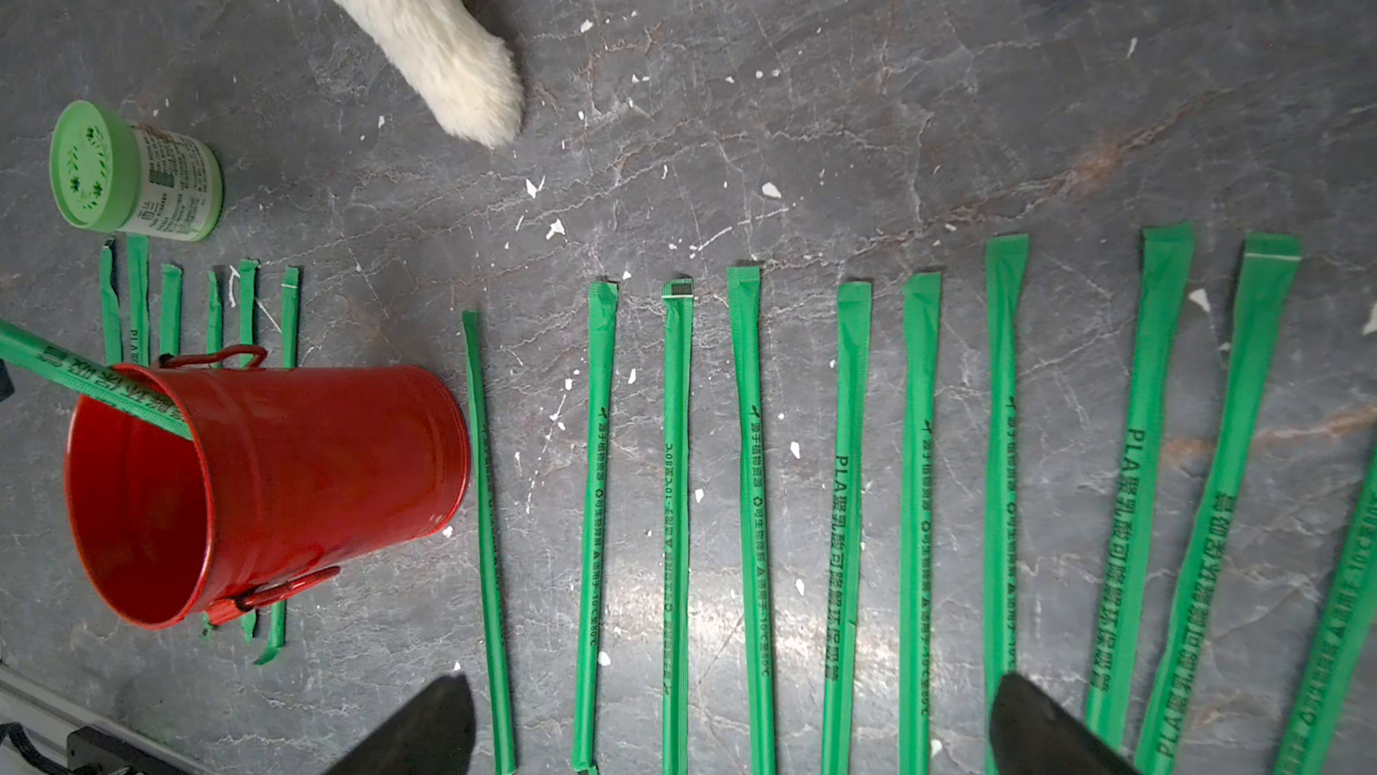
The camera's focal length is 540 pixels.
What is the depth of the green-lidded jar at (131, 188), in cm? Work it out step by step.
Actual size ≈ 6.1 cm
Opposite edges: (116, 231), (153, 127)
Apparent size = √((153 − 116)² + (231 − 127)²) = 110 px
Distance from the camera = focal length × actual size ÷ apparent size = 540 × 6.1 ÷ 110 = 29.9 cm
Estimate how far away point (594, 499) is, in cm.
26.5
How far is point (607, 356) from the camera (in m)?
0.26
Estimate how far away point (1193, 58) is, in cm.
18.3
